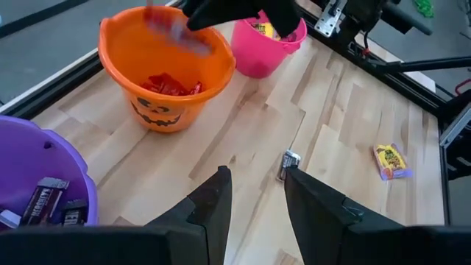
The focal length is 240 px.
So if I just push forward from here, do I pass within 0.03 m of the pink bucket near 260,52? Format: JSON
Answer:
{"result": false}
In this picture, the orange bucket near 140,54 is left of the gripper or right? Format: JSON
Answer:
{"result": "left"}
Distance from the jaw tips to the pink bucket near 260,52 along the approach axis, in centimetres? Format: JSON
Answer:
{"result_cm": 37.7}
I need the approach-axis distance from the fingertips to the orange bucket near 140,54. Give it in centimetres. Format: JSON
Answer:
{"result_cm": 28.1}
